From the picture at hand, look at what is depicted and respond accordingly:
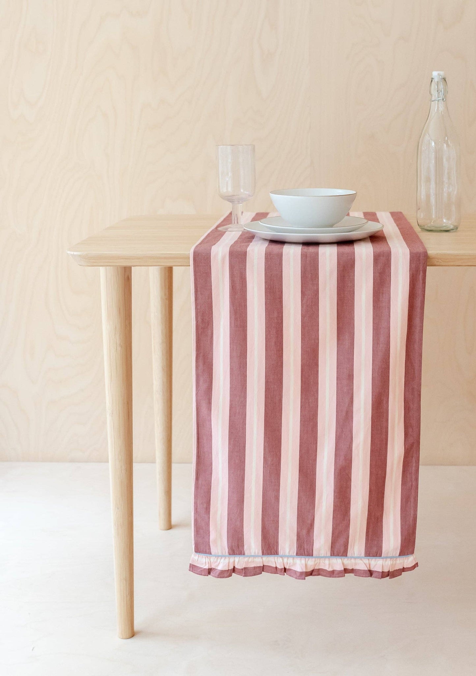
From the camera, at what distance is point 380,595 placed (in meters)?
1.26

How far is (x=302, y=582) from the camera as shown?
132cm

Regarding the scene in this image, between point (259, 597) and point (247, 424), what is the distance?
1.34ft

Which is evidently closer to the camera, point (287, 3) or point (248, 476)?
point (248, 476)

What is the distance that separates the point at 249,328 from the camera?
1.00 m

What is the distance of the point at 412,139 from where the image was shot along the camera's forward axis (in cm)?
158

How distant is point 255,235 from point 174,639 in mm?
682

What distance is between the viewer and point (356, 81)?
1.55 metres

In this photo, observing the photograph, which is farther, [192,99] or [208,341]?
[192,99]

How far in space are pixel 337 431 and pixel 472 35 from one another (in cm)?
101

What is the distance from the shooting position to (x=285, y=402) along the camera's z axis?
1026mm

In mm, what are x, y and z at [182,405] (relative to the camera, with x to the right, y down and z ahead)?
(-143, 172, 1761)

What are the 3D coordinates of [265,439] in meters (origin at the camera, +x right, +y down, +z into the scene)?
(0.04, 0.15, 1.04)

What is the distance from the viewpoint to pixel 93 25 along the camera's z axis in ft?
5.13

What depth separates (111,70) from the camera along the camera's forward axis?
1.58 m

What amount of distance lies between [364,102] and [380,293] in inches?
30.1

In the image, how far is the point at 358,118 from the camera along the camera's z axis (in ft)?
5.16

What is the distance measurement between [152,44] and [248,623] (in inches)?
48.7

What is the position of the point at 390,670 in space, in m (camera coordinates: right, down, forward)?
(0.24, 0.52, 1.07)

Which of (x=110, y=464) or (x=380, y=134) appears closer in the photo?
(x=110, y=464)

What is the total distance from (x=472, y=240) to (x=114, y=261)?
54 centimetres
